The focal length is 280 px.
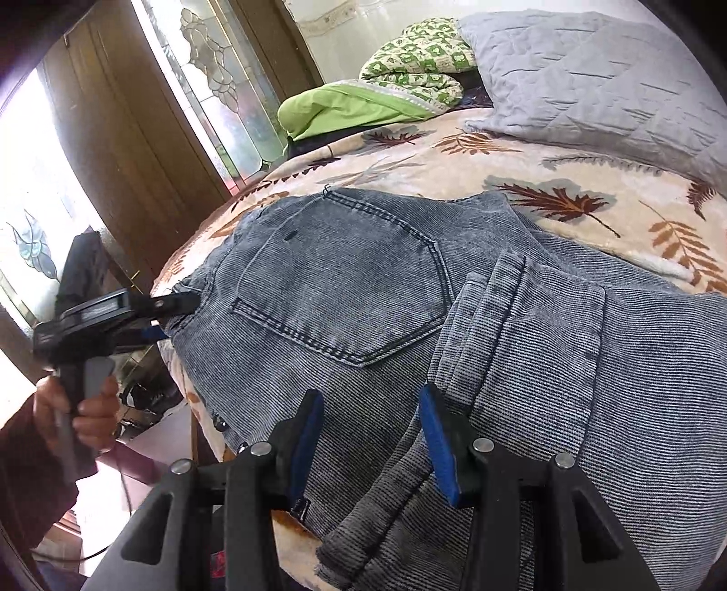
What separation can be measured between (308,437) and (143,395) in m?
1.083

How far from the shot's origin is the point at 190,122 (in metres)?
0.614

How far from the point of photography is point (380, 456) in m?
0.109

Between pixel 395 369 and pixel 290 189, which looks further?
pixel 290 189

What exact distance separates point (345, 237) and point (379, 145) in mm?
414

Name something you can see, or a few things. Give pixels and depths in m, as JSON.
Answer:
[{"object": "back pocket", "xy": [336, 282], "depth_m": 0.166}]

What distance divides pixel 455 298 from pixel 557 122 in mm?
381

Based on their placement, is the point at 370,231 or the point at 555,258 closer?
the point at 555,258

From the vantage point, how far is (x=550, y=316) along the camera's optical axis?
0.369 feet

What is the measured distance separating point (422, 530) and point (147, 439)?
679mm

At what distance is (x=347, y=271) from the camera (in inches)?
6.65

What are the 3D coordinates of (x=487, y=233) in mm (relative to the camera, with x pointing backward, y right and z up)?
(-161, 76, 55)

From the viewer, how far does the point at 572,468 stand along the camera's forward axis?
5.6cm

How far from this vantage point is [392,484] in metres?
0.093

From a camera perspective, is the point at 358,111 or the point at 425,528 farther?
the point at 358,111

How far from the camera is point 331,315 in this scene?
0.508 feet

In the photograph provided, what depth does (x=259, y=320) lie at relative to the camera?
159 millimetres

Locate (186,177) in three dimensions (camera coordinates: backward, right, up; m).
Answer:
(-0.699, -0.613, 0.481)
